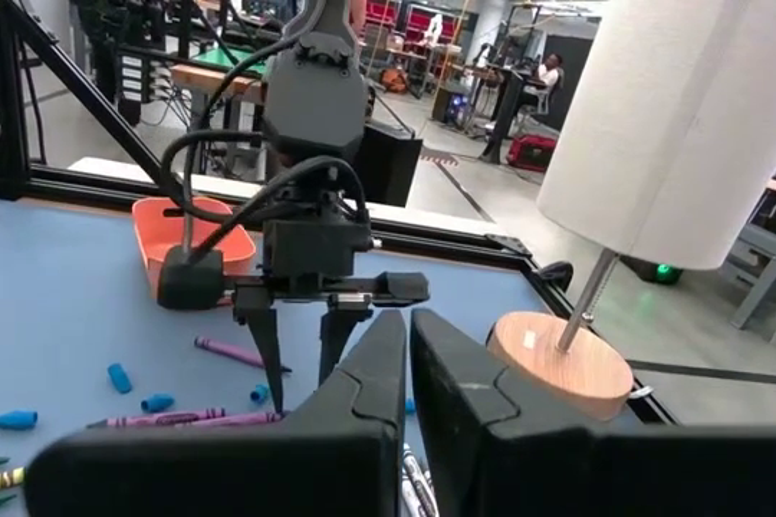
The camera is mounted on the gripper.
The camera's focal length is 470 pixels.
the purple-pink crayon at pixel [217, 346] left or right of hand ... left
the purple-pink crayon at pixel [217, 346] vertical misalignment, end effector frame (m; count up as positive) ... -0.167
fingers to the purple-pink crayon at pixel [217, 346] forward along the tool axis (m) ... 0.267
